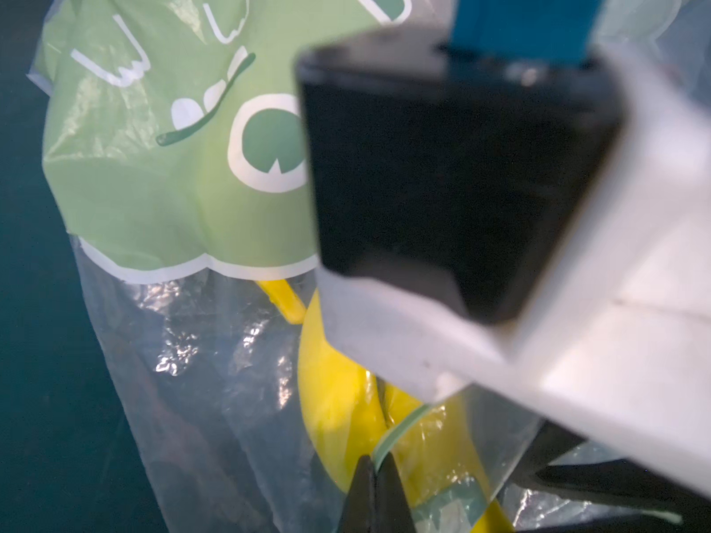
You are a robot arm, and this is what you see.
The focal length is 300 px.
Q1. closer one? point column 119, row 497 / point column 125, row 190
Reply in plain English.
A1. Point column 119, row 497 is closest.

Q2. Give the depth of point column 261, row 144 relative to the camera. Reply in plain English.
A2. 15.8 cm, roughly.

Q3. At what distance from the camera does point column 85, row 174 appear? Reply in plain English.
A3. Somewhere near 14.1 cm.

